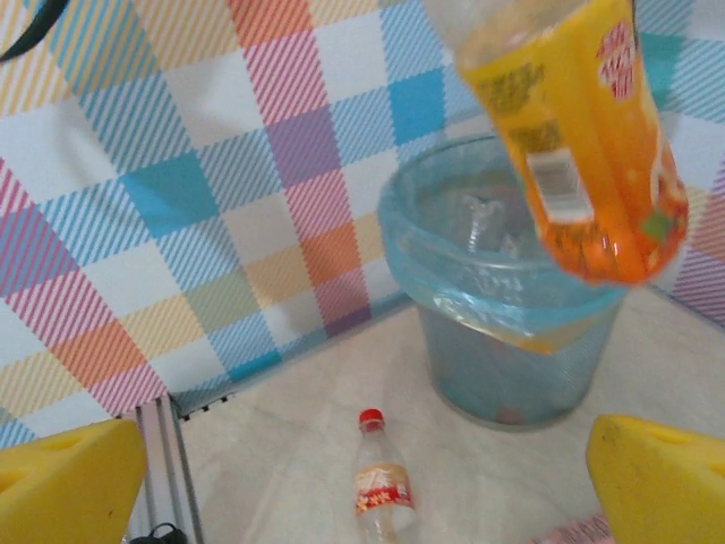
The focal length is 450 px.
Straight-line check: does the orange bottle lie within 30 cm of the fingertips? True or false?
true
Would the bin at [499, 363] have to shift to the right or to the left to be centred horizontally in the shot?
left
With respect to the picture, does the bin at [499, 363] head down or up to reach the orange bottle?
up
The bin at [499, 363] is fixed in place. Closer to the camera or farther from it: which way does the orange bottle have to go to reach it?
farther
